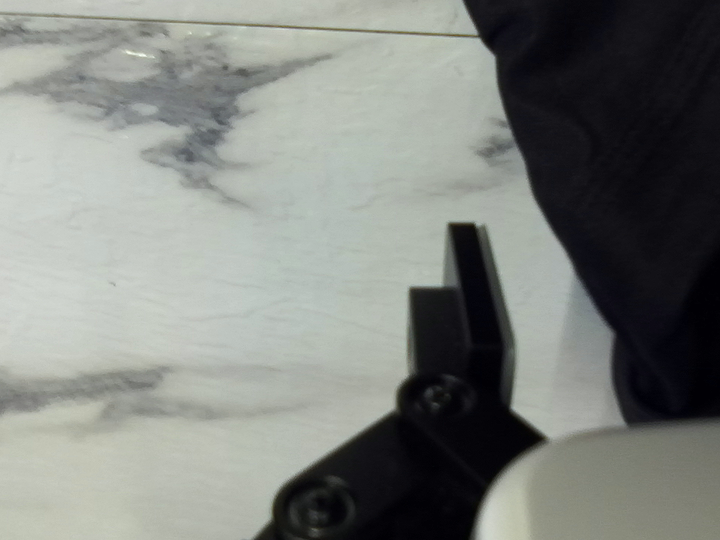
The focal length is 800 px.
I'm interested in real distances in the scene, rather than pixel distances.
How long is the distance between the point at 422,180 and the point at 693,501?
154 millimetres

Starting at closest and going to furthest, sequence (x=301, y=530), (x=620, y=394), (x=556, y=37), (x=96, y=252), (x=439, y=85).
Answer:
(x=301, y=530) → (x=556, y=37) → (x=439, y=85) → (x=620, y=394) → (x=96, y=252)

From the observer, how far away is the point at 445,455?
9.5cm

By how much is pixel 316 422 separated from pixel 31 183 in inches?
4.74

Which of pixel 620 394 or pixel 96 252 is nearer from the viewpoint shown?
pixel 620 394

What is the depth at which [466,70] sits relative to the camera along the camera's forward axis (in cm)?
19.7

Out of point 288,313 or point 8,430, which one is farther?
point 8,430

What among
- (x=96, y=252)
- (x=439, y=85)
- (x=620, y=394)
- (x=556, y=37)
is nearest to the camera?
(x=556, y=37)

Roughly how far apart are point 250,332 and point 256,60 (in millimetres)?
92

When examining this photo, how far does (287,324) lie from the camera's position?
0.833 feet

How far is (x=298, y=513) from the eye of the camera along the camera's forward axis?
92mm

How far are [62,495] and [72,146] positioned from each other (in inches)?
6.38

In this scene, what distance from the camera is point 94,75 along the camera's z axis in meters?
0.22

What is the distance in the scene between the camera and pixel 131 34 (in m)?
0.21

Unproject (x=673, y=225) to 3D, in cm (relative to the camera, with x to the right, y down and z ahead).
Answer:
(7.5, -1.1, 18.8)

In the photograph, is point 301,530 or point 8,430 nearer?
point 301,530

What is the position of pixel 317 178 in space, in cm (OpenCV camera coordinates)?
(-1.2, -2.6, 22.2)

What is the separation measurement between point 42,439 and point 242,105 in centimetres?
16.9

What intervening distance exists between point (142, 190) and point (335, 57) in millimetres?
73

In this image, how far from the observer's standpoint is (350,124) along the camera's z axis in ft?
0.69

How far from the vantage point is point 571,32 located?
0.17 meters

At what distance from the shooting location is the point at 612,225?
191 millimetres

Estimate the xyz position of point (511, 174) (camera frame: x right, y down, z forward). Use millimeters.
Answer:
(41, -26, 211)
